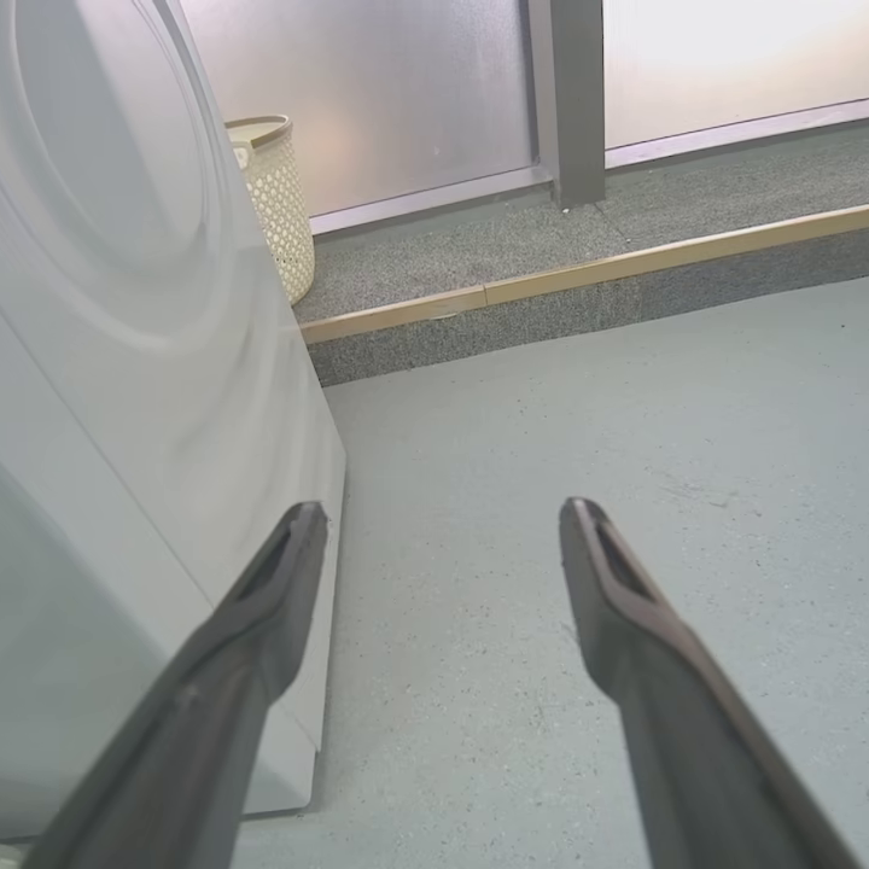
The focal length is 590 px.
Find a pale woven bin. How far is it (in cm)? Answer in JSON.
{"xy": [260, 134], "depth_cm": 81.9}
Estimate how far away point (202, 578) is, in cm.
38.1
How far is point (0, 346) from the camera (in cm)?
24.5
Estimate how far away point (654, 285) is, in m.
0.942
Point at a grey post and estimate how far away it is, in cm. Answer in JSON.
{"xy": [576, 98], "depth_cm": 96.0}
